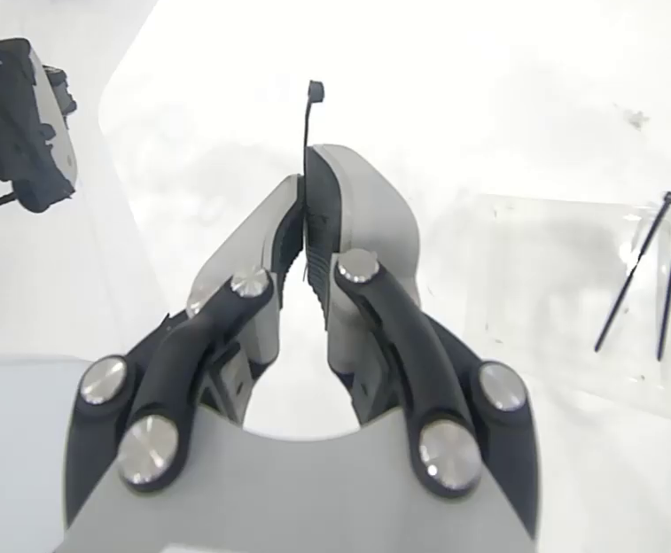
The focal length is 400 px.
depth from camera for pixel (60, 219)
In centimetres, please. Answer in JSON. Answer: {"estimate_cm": 199.4}
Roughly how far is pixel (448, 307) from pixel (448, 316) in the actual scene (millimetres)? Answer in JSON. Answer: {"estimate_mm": 6}
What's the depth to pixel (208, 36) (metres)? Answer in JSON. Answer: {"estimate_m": 0.402}
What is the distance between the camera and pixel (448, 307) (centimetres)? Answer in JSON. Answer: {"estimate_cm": 28.8}
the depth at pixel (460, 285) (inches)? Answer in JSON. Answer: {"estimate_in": 11.1}
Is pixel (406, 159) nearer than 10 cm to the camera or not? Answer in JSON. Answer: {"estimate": false}
